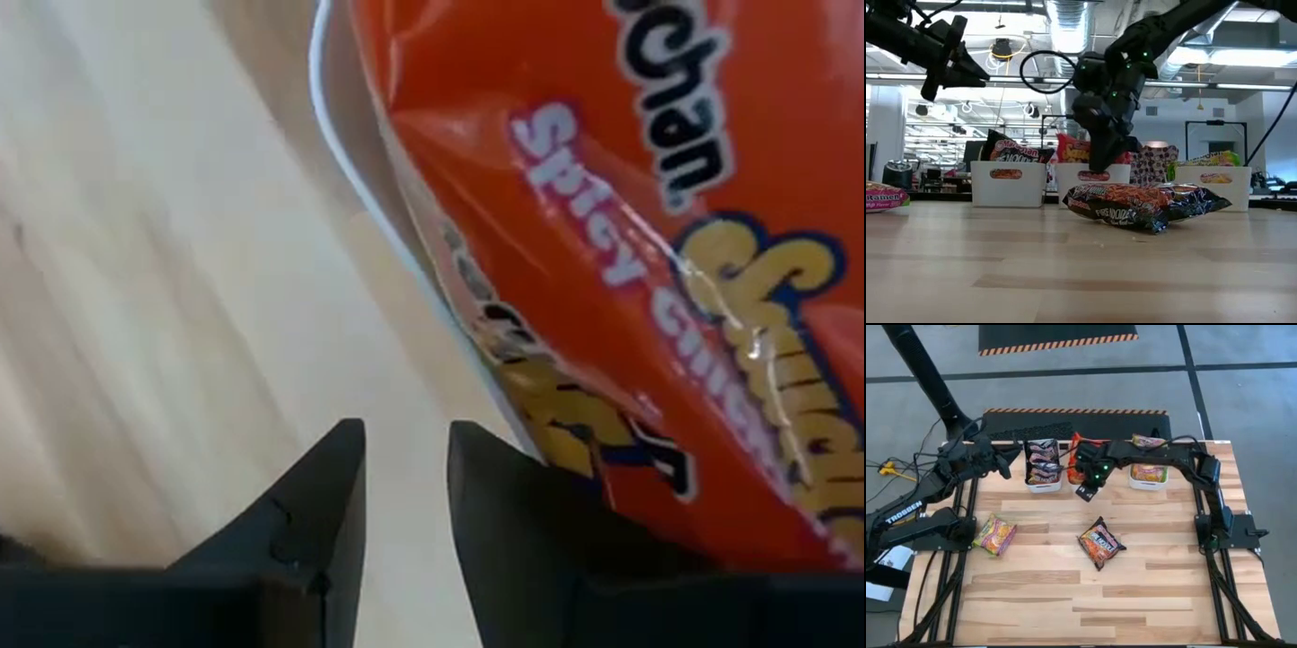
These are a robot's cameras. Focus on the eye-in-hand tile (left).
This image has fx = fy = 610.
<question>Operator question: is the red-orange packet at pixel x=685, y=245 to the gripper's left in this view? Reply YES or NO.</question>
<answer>NO</answer>
